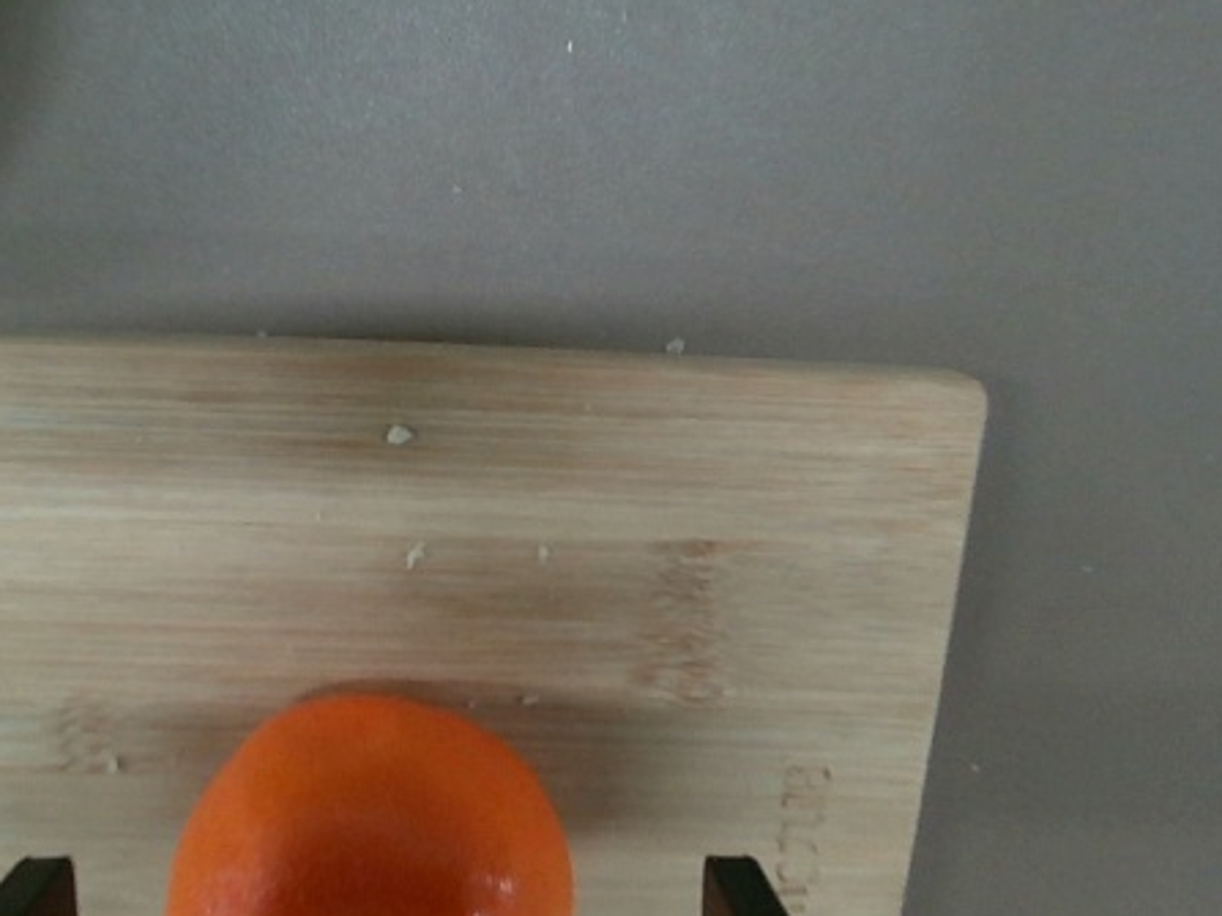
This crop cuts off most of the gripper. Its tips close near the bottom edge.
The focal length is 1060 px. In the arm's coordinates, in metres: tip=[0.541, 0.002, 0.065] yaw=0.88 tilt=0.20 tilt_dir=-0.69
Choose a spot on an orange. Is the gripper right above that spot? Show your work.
Orange: pixel (370, 898)
Spot straight below the gripper: (396, 844)
Offset right in the picture ~ -0.003 m
Offset up in the picture ~ -0.007 m
Picture right, in the arm's axes = (cos(yaw), sin(yaw)) = (cos(0.88), sin(0.88)) = (0.637, 0.771)
Picture up, in the arm's axes = (-sin(yaw), cos(yaw)) = (-0.771, 0.637)
Move = offset right * picture right + offset up * picture up = -0.003 * (0.637, 0.771) + (-0.007) * (-0.771, 0.637) = (0.003, -0.007) m
Target = tip + move = (0.541, 0.002) + (0.003, -0.007) = (0.544, -0.005) m
Distance to move = sqrt(0.003**2 + (-0.007)**2) = 0.008 m
Lined up (within 0.02 m)? 0.008 < 0.02, so yes
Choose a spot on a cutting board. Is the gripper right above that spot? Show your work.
Cutting board: pixel (673, 570)
Spot straight below the gripper: (396, 844)
Offset right in the picture ~ 0.054 m
Offset up in the picture ~ 0.027 m
Picture right, in the arm's axes = (cos(yaw), sin(yaw)) = (cos(0.88), sin(0.88)) = (0.637, 0.771)
Picture up, in the arm's axes = (-sin(yaw), cos(yaw)) = (-0.771, 0.637)
Move = offset right * picture right + offset up * picture up = 0.054 * (0.637, 0.771) + 0.027 * (-0.771, 0.637) = (0.014, 0.059) m
Target = tip + move = (0.541, 0.002) + (0.014, 0.059) = (0.555, 0.061) m
Distance to move = sqrt(0.014**2 + 0.059**2) = 0.061 m
Lined up (within 0.02 m)? 0.061 >= 0.02, so no
